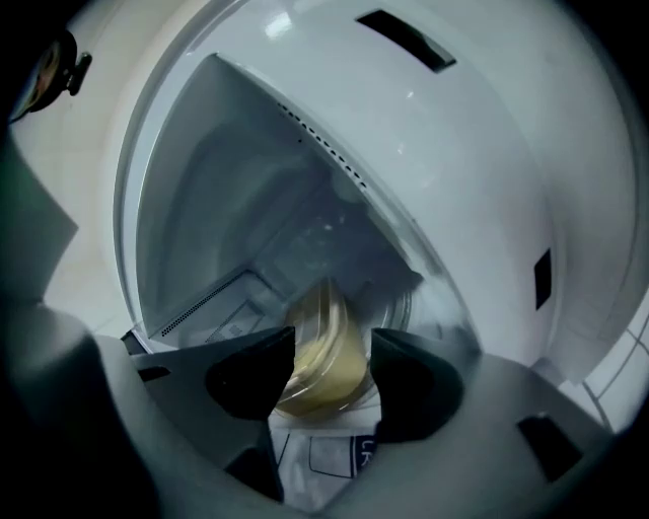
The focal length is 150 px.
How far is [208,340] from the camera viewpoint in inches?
7.92

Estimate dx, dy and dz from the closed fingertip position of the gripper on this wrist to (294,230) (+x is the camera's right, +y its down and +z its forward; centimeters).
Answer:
(-6.1, -10.7, 20.5)

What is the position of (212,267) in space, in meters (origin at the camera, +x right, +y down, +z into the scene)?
(-0.179, 0.017, 0.207)

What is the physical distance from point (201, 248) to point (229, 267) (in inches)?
4.24

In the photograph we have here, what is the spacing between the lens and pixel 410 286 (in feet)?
0.49

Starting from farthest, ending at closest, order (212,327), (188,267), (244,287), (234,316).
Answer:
(244,287), (234,316), (212,327), (188,267)

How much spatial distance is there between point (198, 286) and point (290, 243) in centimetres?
19.3

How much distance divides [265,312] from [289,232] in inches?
7.68

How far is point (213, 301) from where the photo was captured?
236 mm

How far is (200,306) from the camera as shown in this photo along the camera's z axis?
0.21 metres

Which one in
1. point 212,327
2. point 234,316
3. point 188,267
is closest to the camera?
point 188,267

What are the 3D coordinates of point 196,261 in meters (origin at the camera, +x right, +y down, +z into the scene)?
(-0.170, 0.006, 0.164)

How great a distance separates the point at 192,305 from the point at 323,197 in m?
0.29

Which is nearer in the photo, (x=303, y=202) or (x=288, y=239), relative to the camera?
(x=303, y=202)

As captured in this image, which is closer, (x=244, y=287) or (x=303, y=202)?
(x=303, y=202)

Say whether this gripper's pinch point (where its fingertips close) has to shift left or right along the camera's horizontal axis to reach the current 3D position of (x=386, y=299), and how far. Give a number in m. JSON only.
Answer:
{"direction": "right", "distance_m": 0.072}

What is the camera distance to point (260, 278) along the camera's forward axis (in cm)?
35.5

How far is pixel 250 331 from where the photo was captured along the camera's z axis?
278mm

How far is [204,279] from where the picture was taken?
20.2 centimetres

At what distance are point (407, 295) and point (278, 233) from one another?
0.888ft

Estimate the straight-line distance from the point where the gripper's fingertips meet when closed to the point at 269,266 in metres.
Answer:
0.29

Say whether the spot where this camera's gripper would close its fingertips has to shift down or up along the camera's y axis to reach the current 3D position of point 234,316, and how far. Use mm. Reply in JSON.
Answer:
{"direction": "down", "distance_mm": 70}

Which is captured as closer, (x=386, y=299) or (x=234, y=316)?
(x=386, y=299)

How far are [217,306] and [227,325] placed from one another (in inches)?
1.67

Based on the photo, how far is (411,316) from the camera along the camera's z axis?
0.12 m

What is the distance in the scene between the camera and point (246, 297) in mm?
321

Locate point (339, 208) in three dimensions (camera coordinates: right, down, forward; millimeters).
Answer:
(22, -88, 271)
